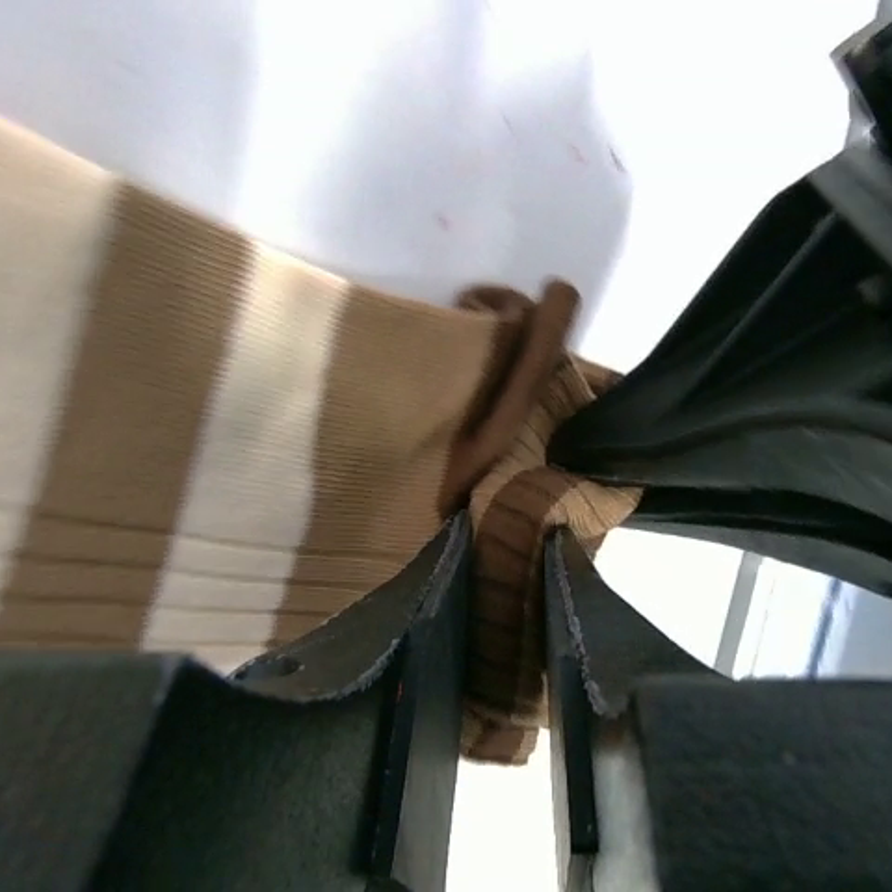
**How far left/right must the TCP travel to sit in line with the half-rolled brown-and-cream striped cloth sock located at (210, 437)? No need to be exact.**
left by 5 centimetres

